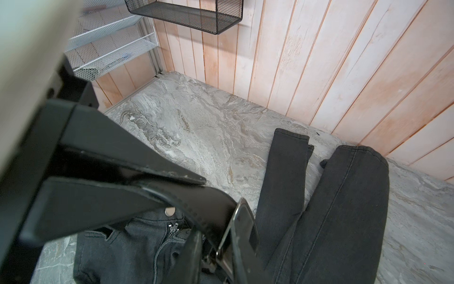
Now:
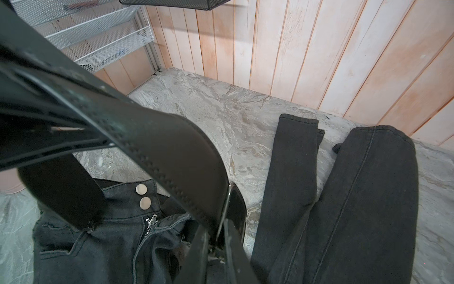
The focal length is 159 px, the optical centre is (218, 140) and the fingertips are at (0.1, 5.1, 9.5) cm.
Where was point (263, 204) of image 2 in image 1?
[257, 211]
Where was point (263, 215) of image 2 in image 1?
[257, 222]
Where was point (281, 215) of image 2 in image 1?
[273, 223]
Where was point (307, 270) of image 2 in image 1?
[293, 271]
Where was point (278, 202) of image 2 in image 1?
[270, 211]
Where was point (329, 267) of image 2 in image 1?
[310, 269]
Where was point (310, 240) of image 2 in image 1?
[296, 246]
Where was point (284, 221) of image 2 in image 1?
[275, 228]
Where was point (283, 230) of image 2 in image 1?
[274, 236]
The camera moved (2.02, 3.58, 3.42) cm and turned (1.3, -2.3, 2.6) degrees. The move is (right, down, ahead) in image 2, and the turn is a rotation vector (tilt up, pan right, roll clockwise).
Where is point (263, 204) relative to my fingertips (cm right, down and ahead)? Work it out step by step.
Match in image 1: (257, 211)
Lens distortion: small
Without the rotation = (257, 211) rotated by (-1.3, 2.3, -2.6) degrees = (268, 214)
Parallax in y = 214 - 204 = 10 px
Pixels from centre = 214 - 140 = 74 px
Depth = (focal length * move down - pixels from centre * move ahead) / parallax = (159 * 3.58 - 74 * 3.42) / 10 = (569.22 - 253.08) / 10 = 316.14 / 10 = 31.6 cm
Right of the camera: about 9.0 cm
Down from the camera: about 11.9 cm
Offset = (right, down, depth) - fingertips = (9.0, 11.9, 31.6) - (0.1, 5.1, 9.5) = (8.9, 6.8, 22.1) cm
Is that point where the fingertips would close? no
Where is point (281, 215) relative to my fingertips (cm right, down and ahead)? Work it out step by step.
Match in image 1: (273, 223)
Lens distortion: small, but non-square pixels can throw off triangulation
Estimated depth: about 30.1 cm
Right of the camera: about 12.2 cm
Down from the camera: about 13.5 cm
Offset = (right, down, depth) - fingertips = (12.2, 13.5, 30.1) - (0.1, 5.1, 9.5) = (12.1, 8.4, 20.6) cm
Is that point where the fingertips would close? no
